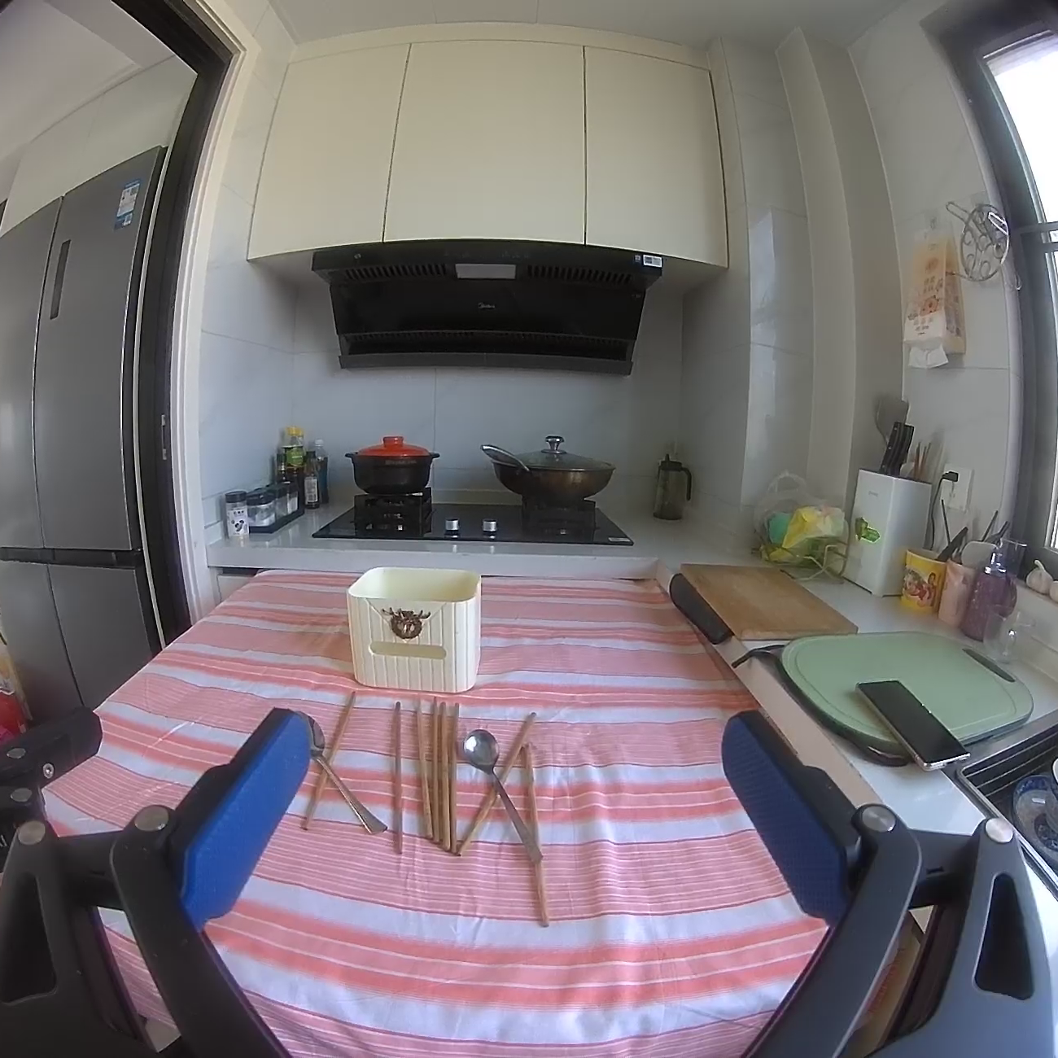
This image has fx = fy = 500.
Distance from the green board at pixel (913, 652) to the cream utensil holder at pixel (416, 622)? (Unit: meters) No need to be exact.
approx 0.72 m
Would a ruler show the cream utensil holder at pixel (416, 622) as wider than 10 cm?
Yes.
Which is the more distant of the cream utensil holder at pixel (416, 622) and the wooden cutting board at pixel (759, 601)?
The farther one is the wooden cutting board.
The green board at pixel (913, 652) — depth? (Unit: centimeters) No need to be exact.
The green board at pixel (913, 652) sits about 56 cm away.
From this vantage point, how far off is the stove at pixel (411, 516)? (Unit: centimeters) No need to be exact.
That's 128 cm.
